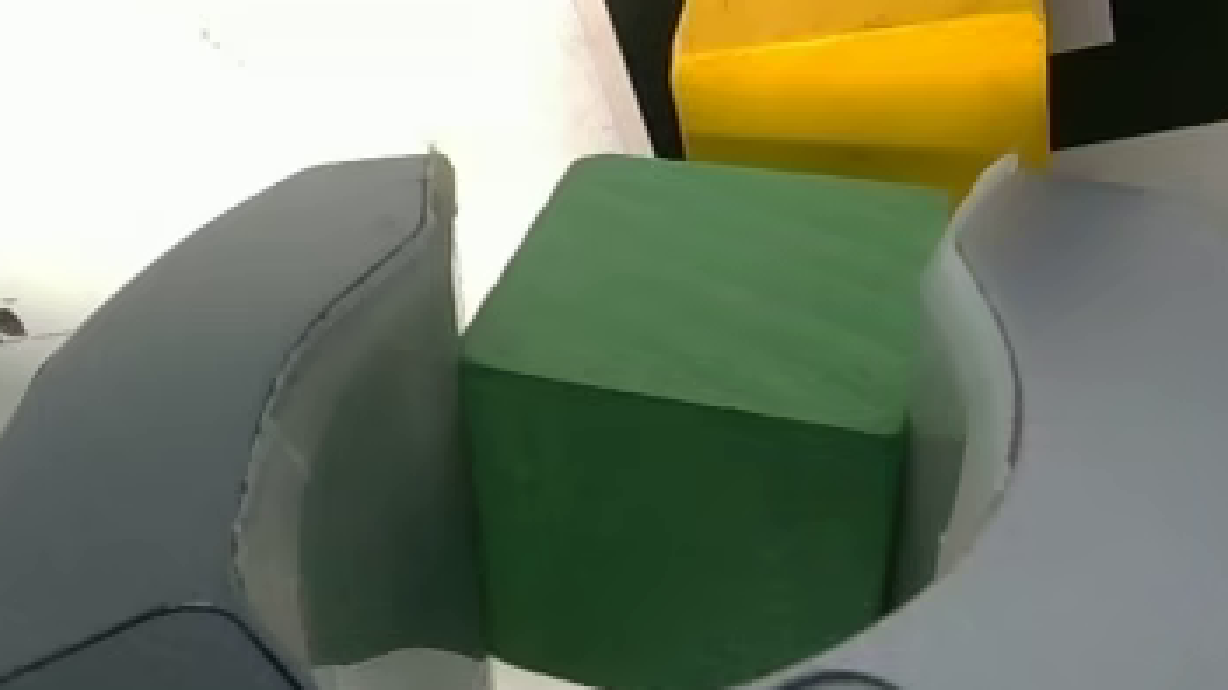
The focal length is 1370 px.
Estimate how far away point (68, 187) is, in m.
0.296
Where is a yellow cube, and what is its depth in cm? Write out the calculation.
Position in the image: (858, 40)
Edges: (672, 83), (1042, 28)
Apparent size = sqrt((1042 - 672)^2 + (83 - 28)^2) = 374 px
Real size: about 4.0 cm
Depth = focal length * real size / apparent size = 1370 * 4.0 / 374 = 14.7 cm
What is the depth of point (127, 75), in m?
0.275
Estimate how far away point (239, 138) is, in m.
0.277
